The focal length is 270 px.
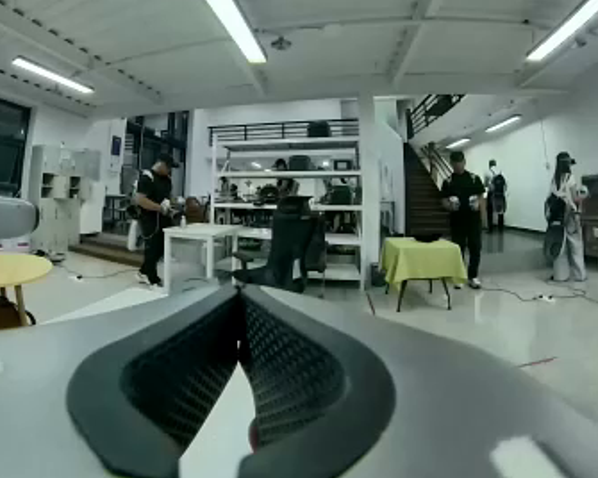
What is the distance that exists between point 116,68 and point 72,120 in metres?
2.311

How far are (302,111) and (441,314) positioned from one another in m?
4.973

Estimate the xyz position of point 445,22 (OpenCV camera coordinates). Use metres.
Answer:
(1.584, -1.993, 2.028)

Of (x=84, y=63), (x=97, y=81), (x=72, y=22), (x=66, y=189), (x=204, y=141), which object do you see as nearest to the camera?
(x=72, y=22)

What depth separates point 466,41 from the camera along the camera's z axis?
2.468 metres

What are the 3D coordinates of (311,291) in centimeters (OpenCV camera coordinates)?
(14.8, 60.8, 324.0)

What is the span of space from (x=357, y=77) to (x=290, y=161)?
1.655 metres

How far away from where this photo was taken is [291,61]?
2994mm

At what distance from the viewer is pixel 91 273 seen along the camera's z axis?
121.40 inches

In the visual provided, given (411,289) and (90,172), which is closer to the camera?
(411,289)

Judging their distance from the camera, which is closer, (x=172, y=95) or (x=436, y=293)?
(x=436, y=293)

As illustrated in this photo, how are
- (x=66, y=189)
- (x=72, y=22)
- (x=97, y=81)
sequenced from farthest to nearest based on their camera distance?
(x=66, y=189) → (x=97, y=81) → (x=72, y=22)

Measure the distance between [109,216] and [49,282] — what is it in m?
2.857

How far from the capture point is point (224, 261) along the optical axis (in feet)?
12.569

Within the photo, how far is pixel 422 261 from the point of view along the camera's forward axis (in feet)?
8.632

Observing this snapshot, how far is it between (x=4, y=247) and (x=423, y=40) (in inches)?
252.30

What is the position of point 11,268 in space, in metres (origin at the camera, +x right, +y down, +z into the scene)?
(-1.386, 0.260, 0.925)

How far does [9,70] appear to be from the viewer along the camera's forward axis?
2.084 meters

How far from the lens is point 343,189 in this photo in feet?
11.168

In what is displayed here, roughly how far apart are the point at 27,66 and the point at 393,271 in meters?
4.622

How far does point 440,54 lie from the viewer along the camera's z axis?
110.27 inches

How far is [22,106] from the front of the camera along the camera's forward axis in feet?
9.543

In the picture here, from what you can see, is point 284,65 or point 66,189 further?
point 66,189
